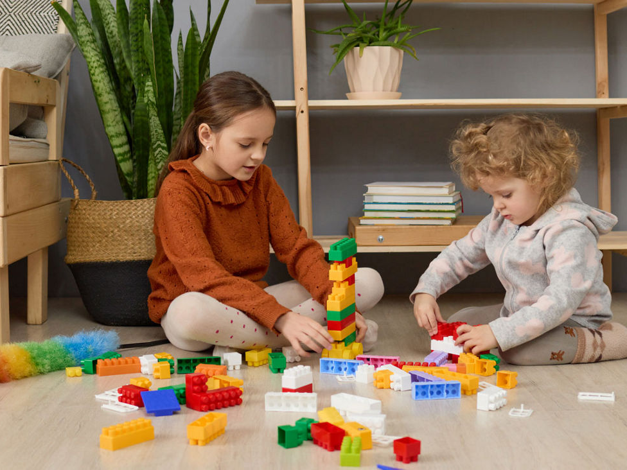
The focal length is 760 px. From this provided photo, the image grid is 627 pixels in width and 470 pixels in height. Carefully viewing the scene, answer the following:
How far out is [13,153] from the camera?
1.64 metres

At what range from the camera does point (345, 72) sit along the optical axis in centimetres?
223

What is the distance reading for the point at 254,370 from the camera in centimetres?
147

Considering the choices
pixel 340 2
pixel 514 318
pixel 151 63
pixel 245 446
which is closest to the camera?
pixel 245 446

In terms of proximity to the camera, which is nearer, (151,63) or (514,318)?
(514,318)

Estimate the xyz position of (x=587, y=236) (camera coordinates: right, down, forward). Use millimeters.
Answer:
(523, 3, 1476)

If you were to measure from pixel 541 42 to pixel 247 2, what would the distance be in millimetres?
877

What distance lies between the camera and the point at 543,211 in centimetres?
152

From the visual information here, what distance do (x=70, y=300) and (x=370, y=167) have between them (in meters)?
0.97

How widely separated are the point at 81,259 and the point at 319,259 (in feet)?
1.95

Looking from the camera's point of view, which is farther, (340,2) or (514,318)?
(340,2)

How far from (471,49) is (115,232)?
3.87 feet

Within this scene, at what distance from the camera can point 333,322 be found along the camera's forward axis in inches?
56.2

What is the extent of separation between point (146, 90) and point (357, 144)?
0.72 meters

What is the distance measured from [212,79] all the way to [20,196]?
496 mm

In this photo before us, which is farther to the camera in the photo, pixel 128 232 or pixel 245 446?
pixel 128 232

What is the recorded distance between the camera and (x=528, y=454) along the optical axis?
1.03m

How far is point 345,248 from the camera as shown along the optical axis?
4.69 ft

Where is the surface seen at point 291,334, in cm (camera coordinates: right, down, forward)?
(-4, 19, 143)

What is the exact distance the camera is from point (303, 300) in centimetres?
175

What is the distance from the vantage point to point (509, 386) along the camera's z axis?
1337 mm

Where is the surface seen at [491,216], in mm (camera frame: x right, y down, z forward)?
(373, -39, 1618)

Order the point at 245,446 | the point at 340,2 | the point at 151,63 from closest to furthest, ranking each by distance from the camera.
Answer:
the point at 245,446 < the point at 151,63 < the point at 340,2
